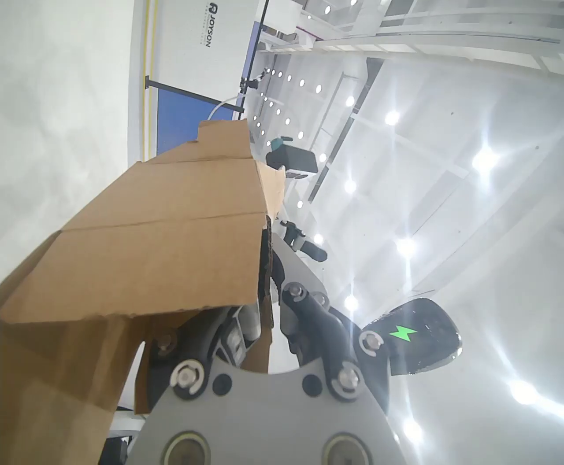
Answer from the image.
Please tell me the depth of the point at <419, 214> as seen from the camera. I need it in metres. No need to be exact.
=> Roughly 4.3 m
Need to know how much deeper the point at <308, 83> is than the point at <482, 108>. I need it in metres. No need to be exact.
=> Roughly 3.8 m
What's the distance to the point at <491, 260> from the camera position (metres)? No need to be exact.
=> Roughly 3.3 m
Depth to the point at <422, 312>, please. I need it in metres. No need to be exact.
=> Roughly 0.5 m
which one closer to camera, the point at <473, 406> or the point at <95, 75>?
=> The point at <95, 75>
